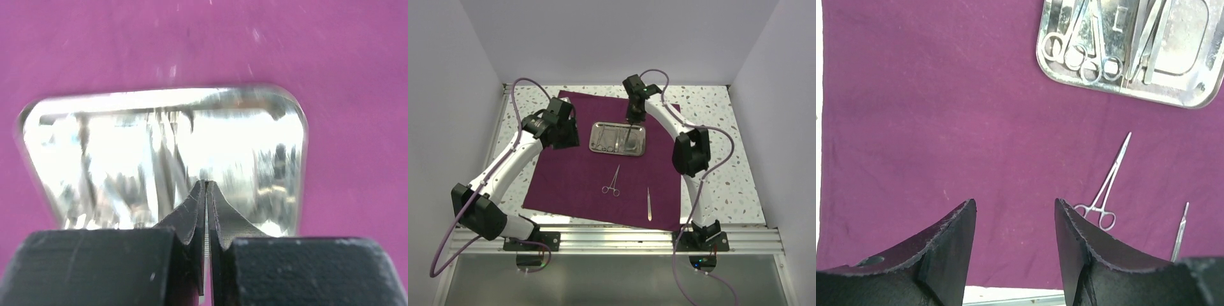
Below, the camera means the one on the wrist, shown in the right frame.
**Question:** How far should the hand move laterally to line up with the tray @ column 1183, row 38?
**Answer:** 197 mm right, roughly.

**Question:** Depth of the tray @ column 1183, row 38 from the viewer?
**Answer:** The tray @ column 1183, row 38 sits about 324 mm away.

